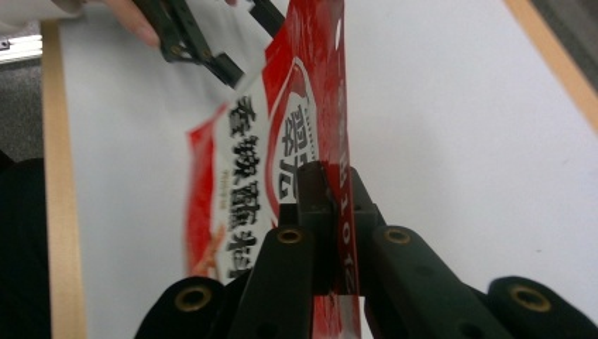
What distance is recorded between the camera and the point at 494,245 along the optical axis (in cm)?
27.1

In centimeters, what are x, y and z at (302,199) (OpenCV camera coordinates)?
(0.1, 0.9, 8.8)

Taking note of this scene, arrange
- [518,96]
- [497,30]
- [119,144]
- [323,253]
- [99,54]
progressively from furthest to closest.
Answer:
[497,30] > [518,96] > [99,54] > [119,144] > [323,253]

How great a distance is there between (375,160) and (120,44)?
0.28 metres

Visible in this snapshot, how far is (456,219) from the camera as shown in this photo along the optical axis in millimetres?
276

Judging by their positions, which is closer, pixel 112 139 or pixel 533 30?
pixel 112 139

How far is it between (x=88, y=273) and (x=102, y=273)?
1.1 centimetres

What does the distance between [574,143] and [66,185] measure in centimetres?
48.6

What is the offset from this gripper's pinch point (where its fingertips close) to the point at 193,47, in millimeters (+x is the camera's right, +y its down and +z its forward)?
(-88, -98, 118)

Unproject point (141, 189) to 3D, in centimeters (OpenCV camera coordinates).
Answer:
(-13.2, 1.8, 25.8)

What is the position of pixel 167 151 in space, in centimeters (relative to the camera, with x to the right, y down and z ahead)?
(-11.6, -1.5, 27.1)

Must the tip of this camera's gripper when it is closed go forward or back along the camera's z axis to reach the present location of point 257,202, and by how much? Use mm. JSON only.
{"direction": "forward", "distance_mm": 141}

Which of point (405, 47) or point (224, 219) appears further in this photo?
point (405, 47)

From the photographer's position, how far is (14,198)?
33.5 cm

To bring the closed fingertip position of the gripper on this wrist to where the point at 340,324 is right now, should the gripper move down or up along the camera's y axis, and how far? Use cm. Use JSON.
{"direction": "down", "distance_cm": 3.5}

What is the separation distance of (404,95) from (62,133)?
1.060 ft

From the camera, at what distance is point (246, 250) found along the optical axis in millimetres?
243

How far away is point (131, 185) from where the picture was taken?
0.26 metres

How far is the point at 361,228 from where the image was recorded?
80mm

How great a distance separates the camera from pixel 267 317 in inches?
1.98

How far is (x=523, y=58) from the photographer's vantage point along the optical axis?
347mm

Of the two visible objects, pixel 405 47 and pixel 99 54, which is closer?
pixel 99 54

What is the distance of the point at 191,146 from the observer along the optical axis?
27.5 cm

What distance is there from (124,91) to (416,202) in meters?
0.29

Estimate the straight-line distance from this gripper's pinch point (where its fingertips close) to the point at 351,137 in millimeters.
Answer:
189

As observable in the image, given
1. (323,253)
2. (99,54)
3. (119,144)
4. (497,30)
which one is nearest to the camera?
(323,253)

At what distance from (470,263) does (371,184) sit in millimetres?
108
